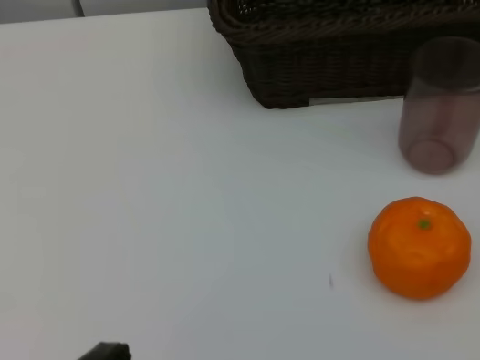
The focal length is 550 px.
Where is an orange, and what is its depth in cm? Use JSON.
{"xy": [420, 249], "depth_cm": 39.2}
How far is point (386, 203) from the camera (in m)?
0.480
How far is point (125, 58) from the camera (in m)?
0.597
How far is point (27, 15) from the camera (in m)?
0.666
